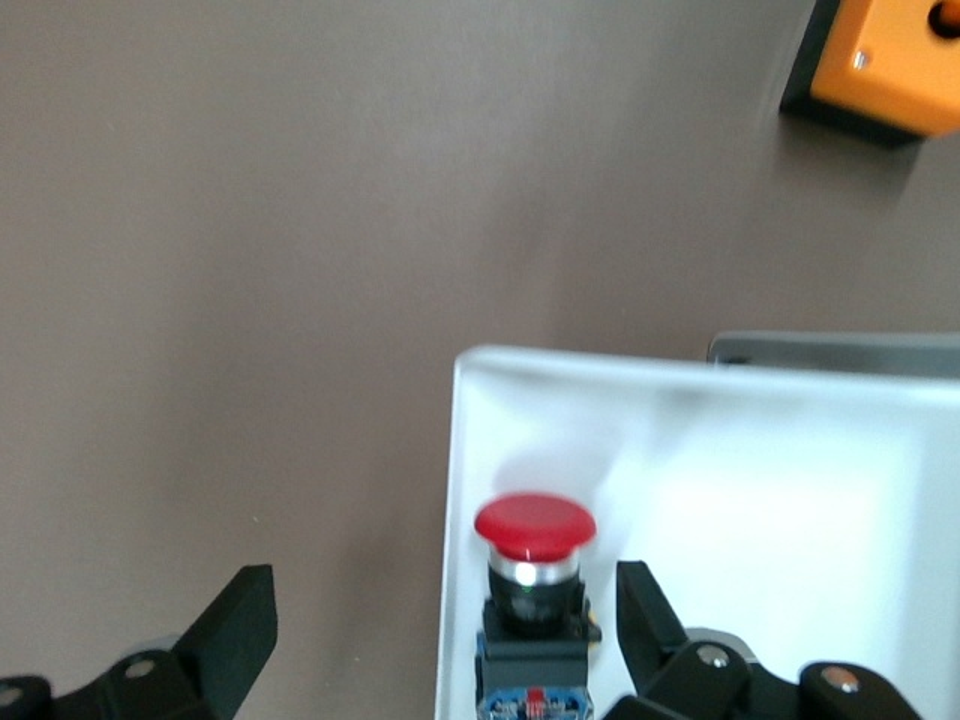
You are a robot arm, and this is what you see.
> How wide must the gripper open to fit around the red button near (x=531, y=525) in millimeters? No need to be exact.
37 mm
